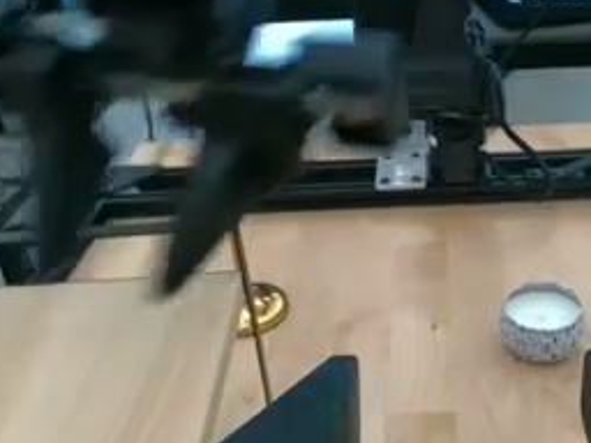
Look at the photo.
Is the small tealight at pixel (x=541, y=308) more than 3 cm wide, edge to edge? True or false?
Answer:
True
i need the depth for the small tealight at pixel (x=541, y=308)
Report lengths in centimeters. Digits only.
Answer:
55.2
